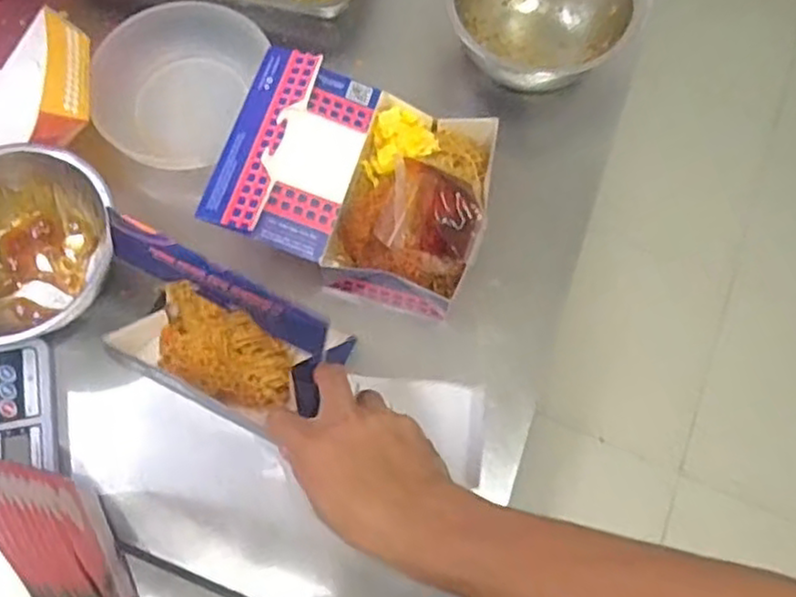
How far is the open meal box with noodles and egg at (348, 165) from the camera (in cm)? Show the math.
Edges: (227, 138), (482, 231)
Actual size ≈ 23.5 cm
Size in the image = √((482 − 227)² + (231 − 138)²) = 271 px
Focal length ≈ 710 px
Depth = focal length × actual size ÷ size in the image = 710 × 23.5 ÷ 271 = 61.6 cm
